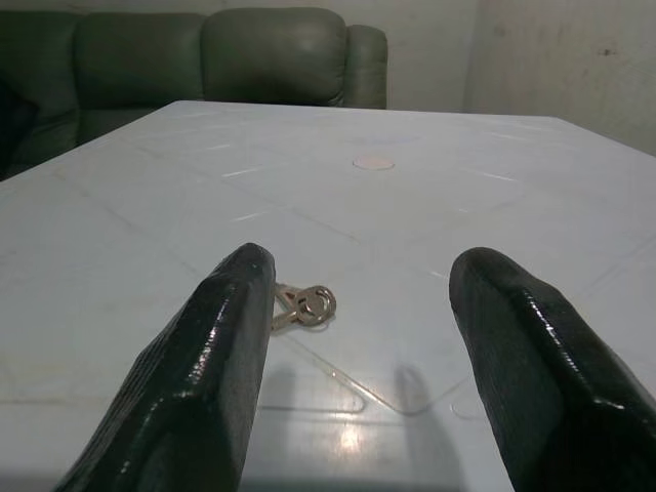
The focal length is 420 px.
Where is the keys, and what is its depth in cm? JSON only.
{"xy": [304, 304], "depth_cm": 24.6}
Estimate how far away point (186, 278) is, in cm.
27.9
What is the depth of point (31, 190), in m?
0.415
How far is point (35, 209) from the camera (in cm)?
37.4
